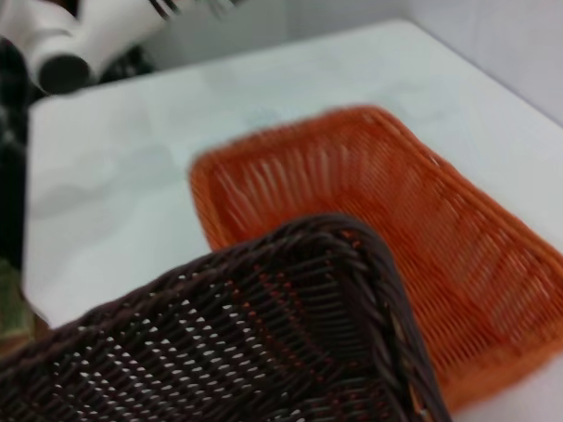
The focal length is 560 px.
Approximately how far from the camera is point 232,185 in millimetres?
558

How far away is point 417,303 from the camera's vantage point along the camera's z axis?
482 millimetres

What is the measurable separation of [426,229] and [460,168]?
5.65 inches

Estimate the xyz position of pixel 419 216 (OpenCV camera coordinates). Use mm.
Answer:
(130, 5, 526)

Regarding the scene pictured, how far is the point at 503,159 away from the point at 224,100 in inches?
14.94

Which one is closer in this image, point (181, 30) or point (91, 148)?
point (91, 148)

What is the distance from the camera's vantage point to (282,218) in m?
0.586

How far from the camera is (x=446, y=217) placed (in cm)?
49.6

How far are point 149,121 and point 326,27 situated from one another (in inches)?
22.81

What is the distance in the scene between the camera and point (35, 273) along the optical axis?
564mm

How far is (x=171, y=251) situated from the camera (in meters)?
0.568

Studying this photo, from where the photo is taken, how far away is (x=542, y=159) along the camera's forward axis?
0.628 metres

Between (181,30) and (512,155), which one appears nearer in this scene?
(512,155)

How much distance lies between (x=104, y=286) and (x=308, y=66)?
0.474 metres

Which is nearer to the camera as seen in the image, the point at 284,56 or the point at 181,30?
the point at 284,56

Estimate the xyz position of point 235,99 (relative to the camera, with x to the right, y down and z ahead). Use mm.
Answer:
(-65, -157, 794)

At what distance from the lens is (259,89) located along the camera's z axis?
0.809 meters

